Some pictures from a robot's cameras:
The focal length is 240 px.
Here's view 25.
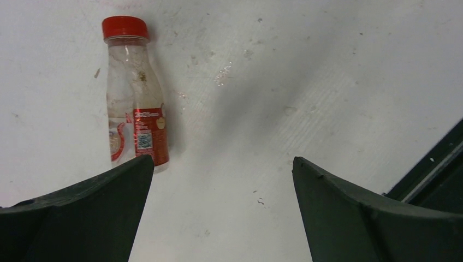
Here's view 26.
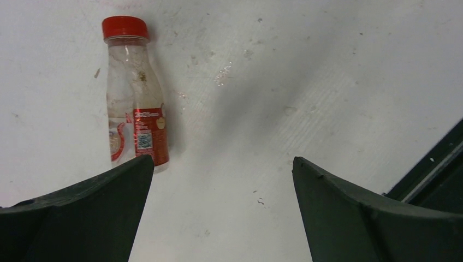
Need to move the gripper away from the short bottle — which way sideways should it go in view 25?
Right.

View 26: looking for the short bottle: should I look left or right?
Left.

